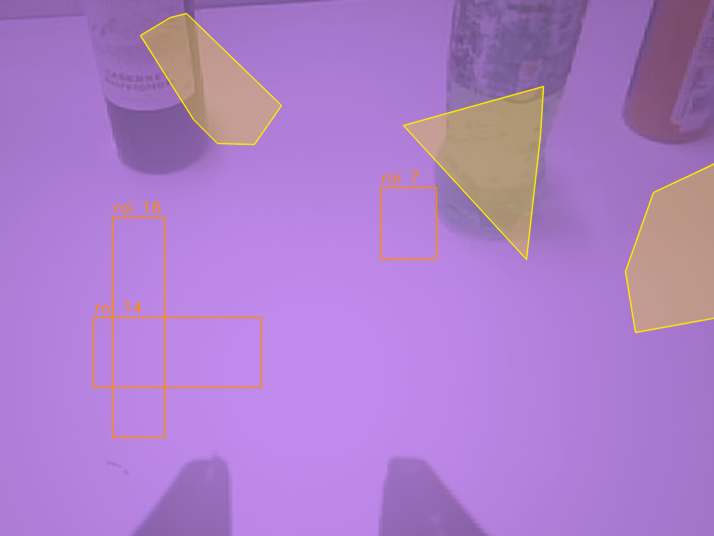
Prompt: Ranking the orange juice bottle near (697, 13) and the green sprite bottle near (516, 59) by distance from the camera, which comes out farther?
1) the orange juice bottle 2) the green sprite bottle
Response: 1

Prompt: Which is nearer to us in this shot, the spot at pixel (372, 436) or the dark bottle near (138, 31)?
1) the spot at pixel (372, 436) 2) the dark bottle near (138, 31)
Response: 1

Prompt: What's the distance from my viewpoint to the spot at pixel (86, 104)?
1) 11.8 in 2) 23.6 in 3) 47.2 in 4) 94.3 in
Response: 2

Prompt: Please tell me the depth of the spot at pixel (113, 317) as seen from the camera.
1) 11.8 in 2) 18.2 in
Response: 2

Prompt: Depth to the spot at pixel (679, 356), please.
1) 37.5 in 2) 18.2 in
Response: 2

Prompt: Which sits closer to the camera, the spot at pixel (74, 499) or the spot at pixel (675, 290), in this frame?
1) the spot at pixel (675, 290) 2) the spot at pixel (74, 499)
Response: 2

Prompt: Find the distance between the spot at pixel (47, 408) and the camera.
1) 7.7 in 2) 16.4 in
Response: 2

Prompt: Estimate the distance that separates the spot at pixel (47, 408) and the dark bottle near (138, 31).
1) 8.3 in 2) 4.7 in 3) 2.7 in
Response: 1

